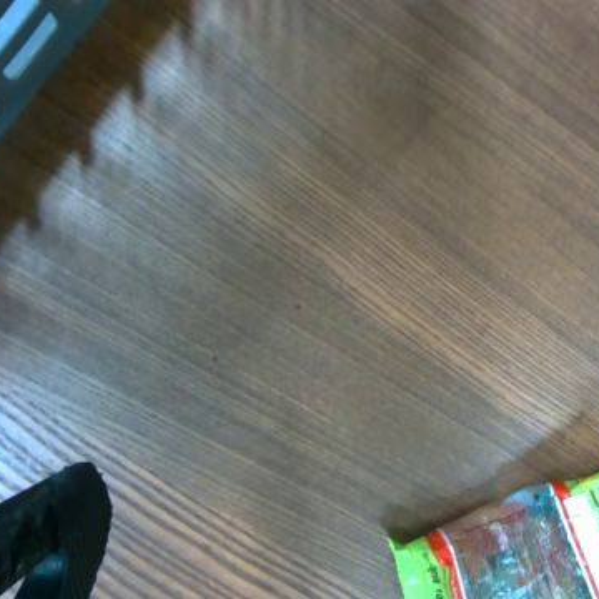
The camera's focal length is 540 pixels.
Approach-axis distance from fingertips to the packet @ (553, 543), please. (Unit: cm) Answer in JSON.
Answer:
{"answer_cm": 11.8}
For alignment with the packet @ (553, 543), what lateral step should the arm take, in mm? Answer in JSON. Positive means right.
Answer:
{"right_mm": 88}
